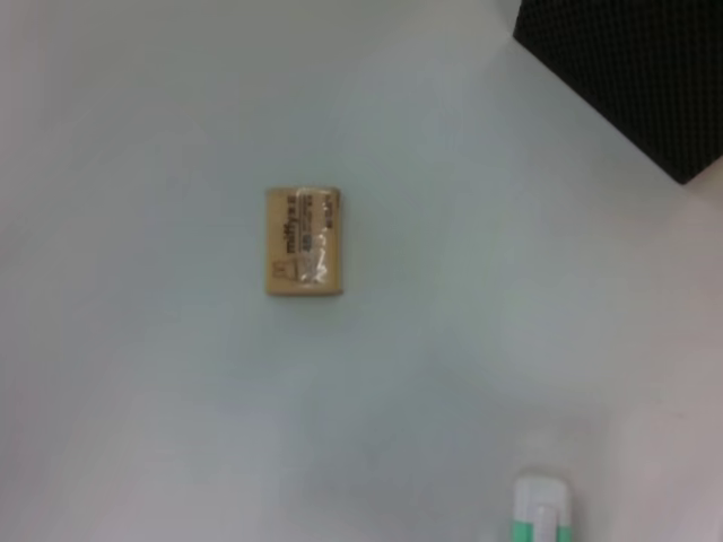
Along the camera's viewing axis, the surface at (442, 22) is 22 centimetres out.
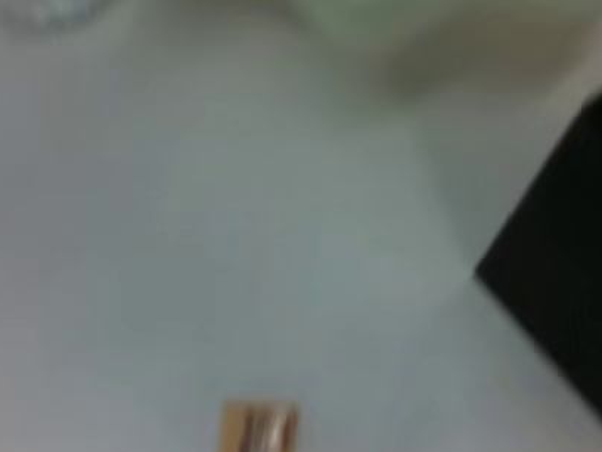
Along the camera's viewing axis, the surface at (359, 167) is 31 centimetres out.
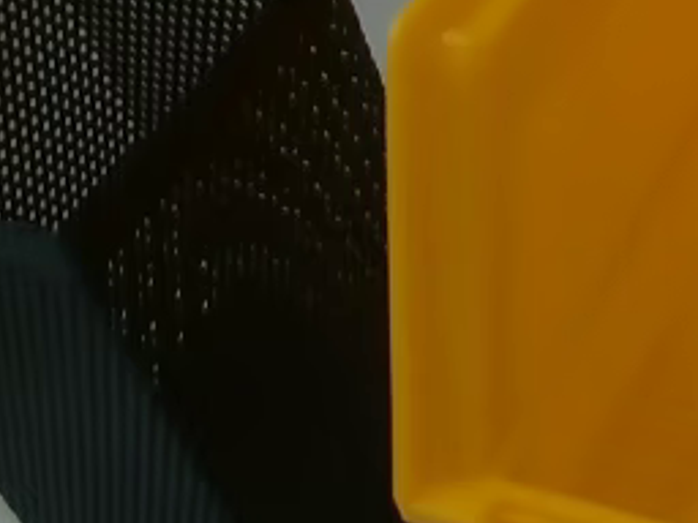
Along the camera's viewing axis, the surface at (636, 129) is 26 centimetres out.
